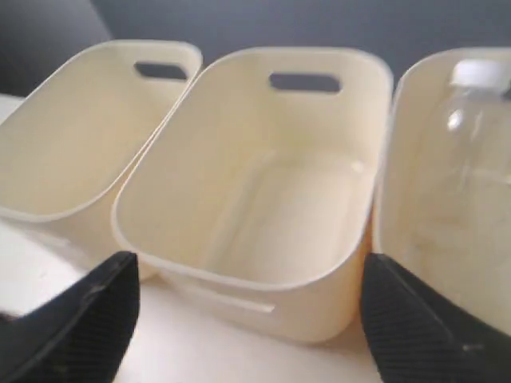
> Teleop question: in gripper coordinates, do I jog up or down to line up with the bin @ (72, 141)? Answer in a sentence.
In the gripper's frame, the vertical direction toward the bin @ (72, 141) is down.
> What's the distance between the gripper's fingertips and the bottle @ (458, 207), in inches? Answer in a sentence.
The straight-line distance between the gripper tips and the bottle @ (458, 207) is 12.9 in.
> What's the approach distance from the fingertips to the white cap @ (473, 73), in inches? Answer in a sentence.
To be level with the white cap @ (473, 73), the gripper must still advance 9.4 in.
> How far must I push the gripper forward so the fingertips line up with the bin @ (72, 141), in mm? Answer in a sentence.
Along the gripper's pointing direction, the bin @ (72, 141) lies ahead of the fingertips by 349 mm.
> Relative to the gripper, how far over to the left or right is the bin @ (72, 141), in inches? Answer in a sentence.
Laterally, the bin @ (72, 141) lies away from the gripper tips by 8.2 in to the left.
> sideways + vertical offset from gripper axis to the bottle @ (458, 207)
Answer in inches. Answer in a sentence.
The in-plane displacement from the gripper axis to the bottle @ (458, 207) amounts to 7.9 in to the right and 3.5 in down.
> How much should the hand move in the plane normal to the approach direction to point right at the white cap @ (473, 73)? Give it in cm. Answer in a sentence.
The alignment correction needed for the white cap @ (473, 73) in gripper coordinates is 18.7 cm to the right and 3.5 cm up.
